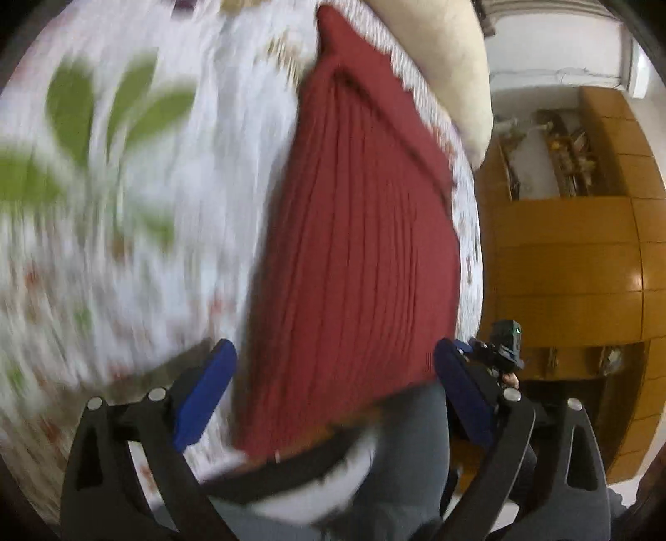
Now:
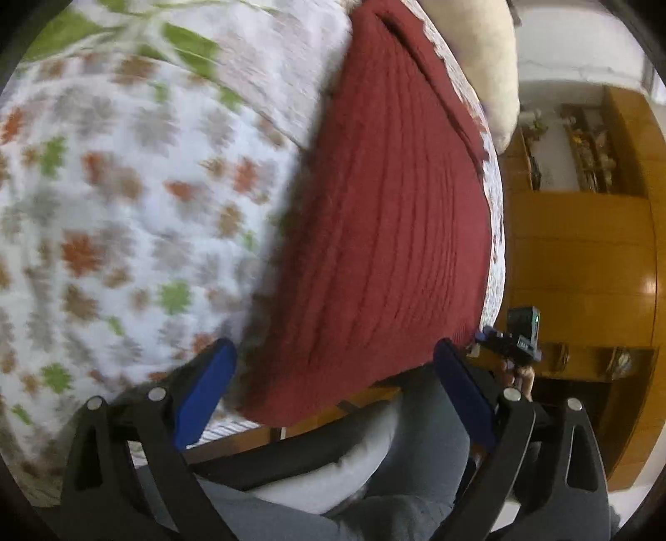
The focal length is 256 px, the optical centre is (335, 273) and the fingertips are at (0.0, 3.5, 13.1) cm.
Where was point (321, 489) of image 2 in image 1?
[306, 502]
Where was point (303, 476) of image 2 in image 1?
[290, 491]
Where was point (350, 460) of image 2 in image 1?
[332, 475]
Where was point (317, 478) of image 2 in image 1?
[302, 493]
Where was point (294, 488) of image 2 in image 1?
[282, 502]
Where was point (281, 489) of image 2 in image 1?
[271, 502]
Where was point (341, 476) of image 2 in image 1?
[324, 490]
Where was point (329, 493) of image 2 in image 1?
[314, 505]
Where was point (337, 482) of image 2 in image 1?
[321, 496]
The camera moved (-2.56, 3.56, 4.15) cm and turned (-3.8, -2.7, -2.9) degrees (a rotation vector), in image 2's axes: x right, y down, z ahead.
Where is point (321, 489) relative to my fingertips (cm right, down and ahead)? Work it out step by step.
Match in image 1: (306, 502)
Lens distortion: too large to triangulate
Depth by eye: about 22.5 cm
Right of the camera: about -1.7 cm
Down from the camera: about 25.9 cm
From the fingertips = (right, down, depth) - fingertips = (-1.7, 25.9, 22.5) - (0.0, 3.5, 13.1) = (-1.7, 22.4, 9.4) cm
Would the fingertips close on that exact spot? no
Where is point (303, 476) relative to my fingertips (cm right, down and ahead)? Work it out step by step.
Match in image 1: (290, 491)
Lens distortion: too large to triangulate
Depth by eye: about 23.2 cm
Right of the camera: about -3.9 cm
Down from the camera: about 24.3 cm
From the fingertips = (right, down, depth) - fingertips = (-3.9, 24.3, 23.2) - (0.0, 3.5, 13.1) = (-3.9, 20.8, 10.1) cm
Would the fingertips close on that exact spot? no
